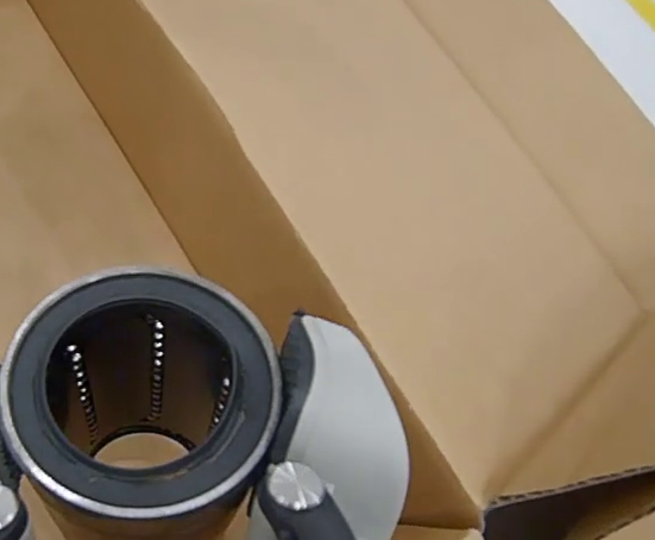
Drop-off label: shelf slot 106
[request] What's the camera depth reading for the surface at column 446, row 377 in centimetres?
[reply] The depth is 17cm.
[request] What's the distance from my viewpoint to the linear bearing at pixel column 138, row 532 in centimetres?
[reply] Around 9cm.
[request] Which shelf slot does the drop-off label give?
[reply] Shelf slot 106
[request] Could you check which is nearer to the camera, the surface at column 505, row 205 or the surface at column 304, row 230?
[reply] Going with the surface at column 304, row 230.
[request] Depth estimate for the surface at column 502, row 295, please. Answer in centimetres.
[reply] That's 22cm.
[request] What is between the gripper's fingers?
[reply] The gripper is holding a hollow, round linear bearing with a dark ring at its end.
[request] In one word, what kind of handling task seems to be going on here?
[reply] Picking
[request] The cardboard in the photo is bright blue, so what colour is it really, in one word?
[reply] Brown
